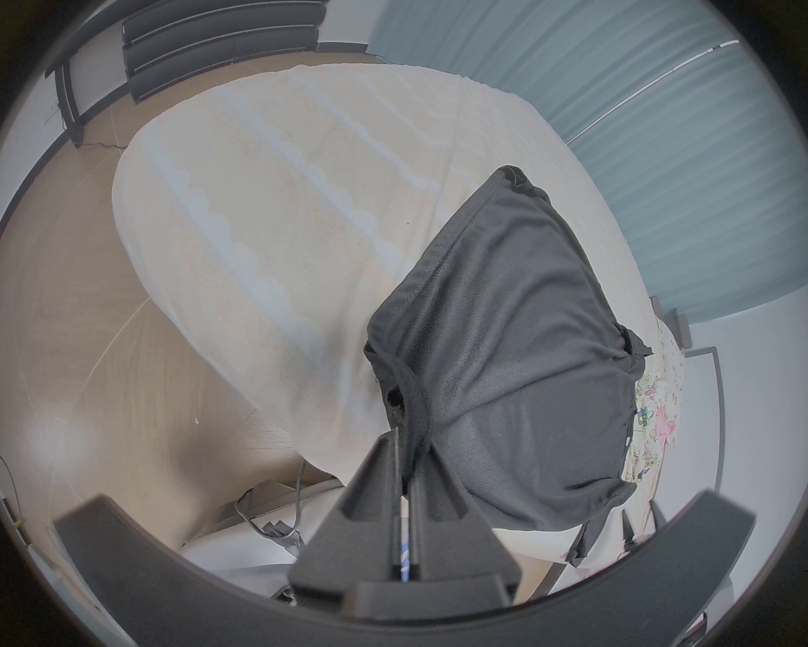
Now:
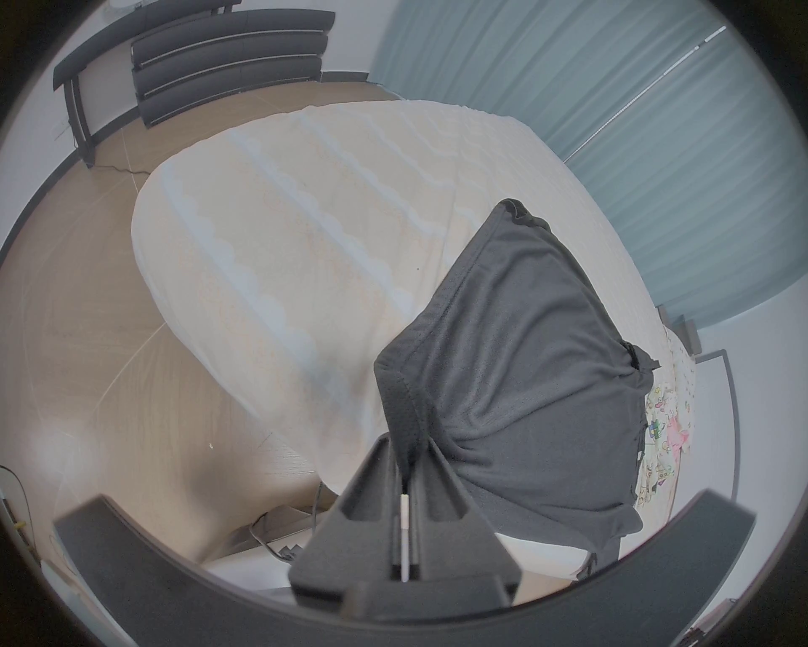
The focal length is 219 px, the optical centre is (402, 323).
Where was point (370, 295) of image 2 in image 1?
[353, 246]
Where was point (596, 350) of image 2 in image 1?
[592, 329]
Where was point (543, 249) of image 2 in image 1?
[542, 220]
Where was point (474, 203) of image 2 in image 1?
[471, 166]
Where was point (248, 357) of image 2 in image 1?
[216, 311]
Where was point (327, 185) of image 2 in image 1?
[313, 136]
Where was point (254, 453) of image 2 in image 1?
[240, 427]
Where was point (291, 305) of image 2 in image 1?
[264, 254]
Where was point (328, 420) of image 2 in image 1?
[301, 382]
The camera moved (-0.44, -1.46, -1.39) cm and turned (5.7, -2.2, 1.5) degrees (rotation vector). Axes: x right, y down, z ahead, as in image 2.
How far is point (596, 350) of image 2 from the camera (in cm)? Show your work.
Same point in image 1: (592, 329)
Lens distortion: too large to triangulate
Depth ≈ 25.6 cm
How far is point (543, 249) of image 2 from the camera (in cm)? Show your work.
Same point in image 1: (542, 220)
Lens distortion: too large to triangulate
Depth ≈ 26.7 cm
